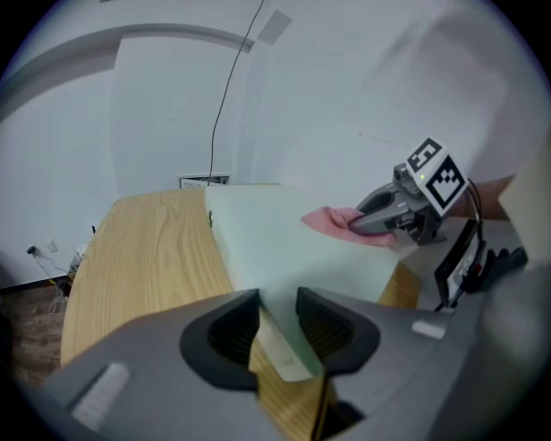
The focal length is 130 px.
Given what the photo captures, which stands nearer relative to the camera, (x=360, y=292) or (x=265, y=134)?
(x=360, y=292)

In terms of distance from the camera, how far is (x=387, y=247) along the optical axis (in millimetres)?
210

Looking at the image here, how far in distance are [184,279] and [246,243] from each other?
111mm

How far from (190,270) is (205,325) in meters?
0.157

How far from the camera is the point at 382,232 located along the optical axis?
18.2 cm

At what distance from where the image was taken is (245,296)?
0.283 ft

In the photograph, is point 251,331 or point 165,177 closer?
point 251,331

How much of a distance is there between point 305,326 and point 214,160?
819 millimetres

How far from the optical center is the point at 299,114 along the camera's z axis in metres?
0.436

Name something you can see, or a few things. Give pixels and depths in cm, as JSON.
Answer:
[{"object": "cloth", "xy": [331, 220], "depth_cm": 21.8}]

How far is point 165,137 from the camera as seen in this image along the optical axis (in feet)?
1.600

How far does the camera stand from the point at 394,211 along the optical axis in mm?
159

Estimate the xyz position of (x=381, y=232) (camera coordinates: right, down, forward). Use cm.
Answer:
(17.0, 1.8, 18.4)

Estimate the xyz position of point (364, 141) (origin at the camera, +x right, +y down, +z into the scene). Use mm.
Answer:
(233, -208, 289)

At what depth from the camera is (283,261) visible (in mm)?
130

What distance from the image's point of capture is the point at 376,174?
0.934 ft

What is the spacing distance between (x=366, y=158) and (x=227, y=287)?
413 millimetres

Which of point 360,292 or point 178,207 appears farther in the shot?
point 178,207
